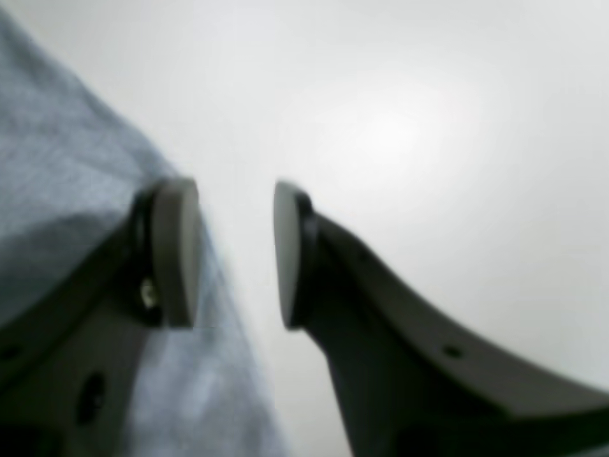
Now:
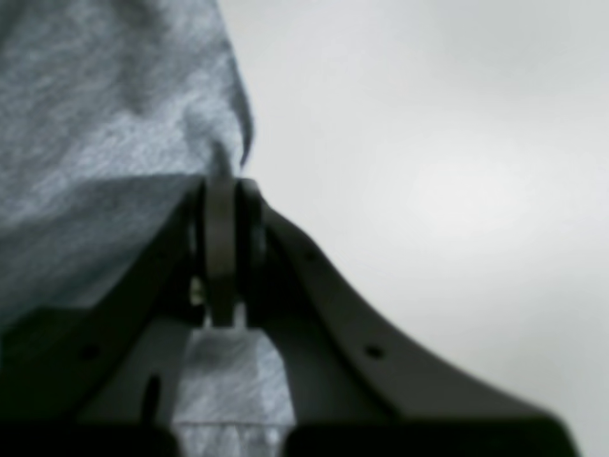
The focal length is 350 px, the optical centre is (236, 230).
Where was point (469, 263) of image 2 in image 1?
[246, 81]
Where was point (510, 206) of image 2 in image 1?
[265, 34]
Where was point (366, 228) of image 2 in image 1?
[154, 61]
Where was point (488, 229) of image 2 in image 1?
[252, 53]
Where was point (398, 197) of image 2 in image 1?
[173, 34]
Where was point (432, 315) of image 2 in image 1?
[228, 127]
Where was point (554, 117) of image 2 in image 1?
out of view
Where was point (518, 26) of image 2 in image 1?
out of view
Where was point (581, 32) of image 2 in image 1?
out of view
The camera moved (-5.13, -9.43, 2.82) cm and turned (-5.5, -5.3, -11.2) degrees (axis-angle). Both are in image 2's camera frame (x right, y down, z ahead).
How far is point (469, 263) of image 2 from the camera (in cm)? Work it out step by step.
Match in image 1: (246, 81)
Lens distortion: small
With the camera's turn undone = (246, 81) rotated by (5.5, 5.3, 11.2) degrees = (314, 46)
Disparity in y = 46 - 263 = -217 px
Pixels from centre = 46 - 230 = -184 px
Depth = (focal length · move down - pixels from centre · move ahead) / disparity = (350 · (-9.43) - (-184) · 2.82) / (-217) = (-3300.5 - (-518.88)) / (-217) = -2781.62 / (-217) = 12.8 cm
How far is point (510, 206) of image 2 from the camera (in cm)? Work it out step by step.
Match in image 1: (265, 34)
Lens distortion: small
With the camera's turn undone = (265, 34) rotated by (5.5, 5.3, 11.2) degrees = (345, -3)
Disparity in y = -3 - 206 = -209 px
Pixels from centre = -3 - 230 = -233 px
Depth = (focal length · move down - pixels from centre · move ahead) / disparity = (350 · (-9.43) - (-233) · 2.82) / (-209) = (-3300.5 - (-657.06)) / (-209) = -2643.44 / (-209) = 12.6 cm
